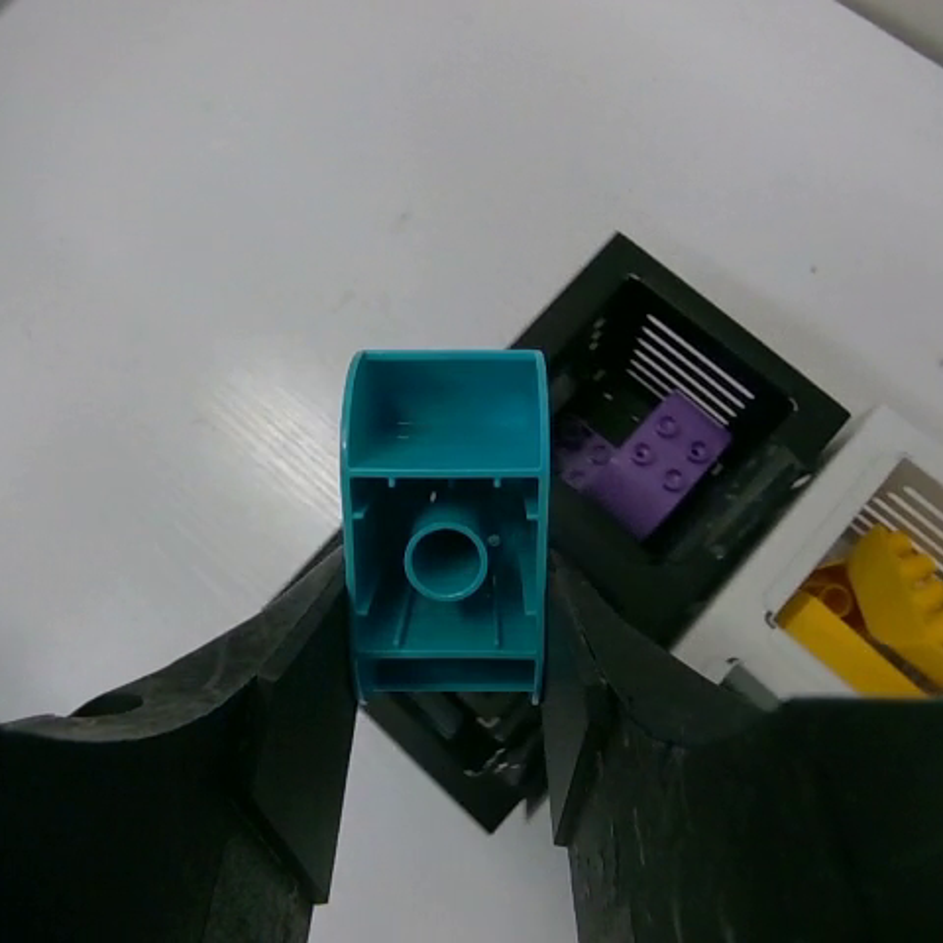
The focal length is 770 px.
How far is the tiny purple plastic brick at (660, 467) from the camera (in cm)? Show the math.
True span ≈ 3.2 cm
Edges: (630, 438), (688, 494)
Span in pixels = √((688 - 630)² + (494 - 438)²) = 81 px
Depth = focal length × true span / span in pixels = 770 × 3.2 / 81 = 30.4 cm
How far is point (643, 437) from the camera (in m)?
0.32
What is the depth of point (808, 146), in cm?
43.1
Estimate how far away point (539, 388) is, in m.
0.13
